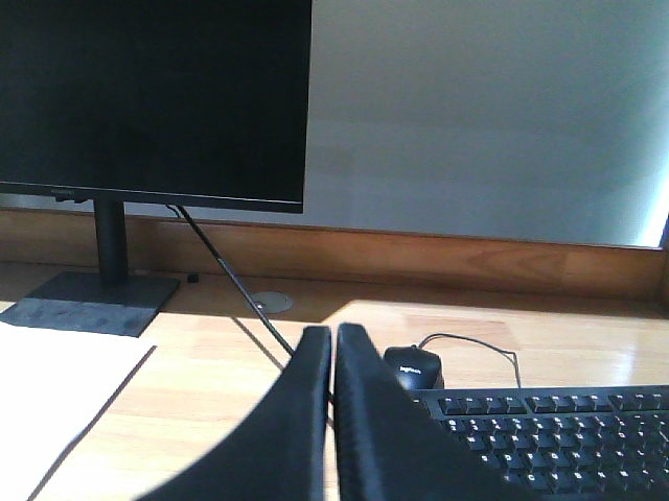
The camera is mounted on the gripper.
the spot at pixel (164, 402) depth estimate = 48.4 cm
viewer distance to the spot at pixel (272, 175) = 55.6 cm
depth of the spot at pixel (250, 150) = 55.0 cm
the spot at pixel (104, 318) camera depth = 61.3 cm
